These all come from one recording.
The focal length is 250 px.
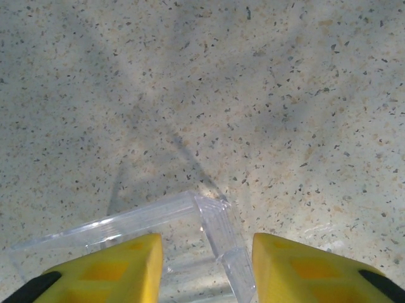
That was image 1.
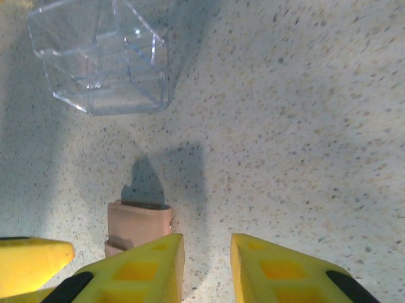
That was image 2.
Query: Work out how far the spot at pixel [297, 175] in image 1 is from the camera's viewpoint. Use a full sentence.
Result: From the lens, the spot at pixel [297, 175] in image 1 is about 15.1 cm away.
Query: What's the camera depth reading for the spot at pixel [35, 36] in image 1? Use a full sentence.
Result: In camera coordinates, the spot at pixel [35, 36] in image 1 has a depth of 18.2 cm.
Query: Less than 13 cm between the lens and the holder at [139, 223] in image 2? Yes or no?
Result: no
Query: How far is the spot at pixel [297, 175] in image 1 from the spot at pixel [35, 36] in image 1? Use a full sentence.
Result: The 3D distance between the spot at pixel [297, 175] in image 1 and the spot at pixel [35, 36] in image 1 comes to 21.1 cm.
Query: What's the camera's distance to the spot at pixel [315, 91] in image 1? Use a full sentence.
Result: The distance between the lens and the spot at pixel [315, 91] in image 1 is 14.6 cm.
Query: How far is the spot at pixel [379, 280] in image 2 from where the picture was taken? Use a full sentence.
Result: From the lens, the spot at pixel [379, 280] in image 2 is about 16.3 cm away.
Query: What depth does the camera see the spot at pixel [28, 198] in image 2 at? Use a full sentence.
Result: The range from the camera to the spot at pixel [28, 198] in image 2 is 34.5 cm.
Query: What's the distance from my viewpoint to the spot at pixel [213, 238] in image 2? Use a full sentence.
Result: From the lens, the spot at pixel [213, 238] in image 2 is about 21.6 cm away.
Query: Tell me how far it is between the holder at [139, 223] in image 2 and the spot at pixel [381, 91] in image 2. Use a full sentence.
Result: The 3D distance between the holder at [139, 223] in image 2 and the spot at pixel [381, 91] in image 2 comes to 21.1 cm.
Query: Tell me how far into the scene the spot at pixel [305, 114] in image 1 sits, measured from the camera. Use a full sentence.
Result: The depth at the spot at pixel [305, 114] in image 1 is 14.8 cm.
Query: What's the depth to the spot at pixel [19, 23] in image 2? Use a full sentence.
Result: The estimated depth of the spot at pixel [19, 23] in image 2 from the camera is 32.4 cm.
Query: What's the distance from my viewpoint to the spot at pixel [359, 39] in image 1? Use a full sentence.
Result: The spot at pixel [359, 39] in image 1 is at a depth of 13.9 cm.
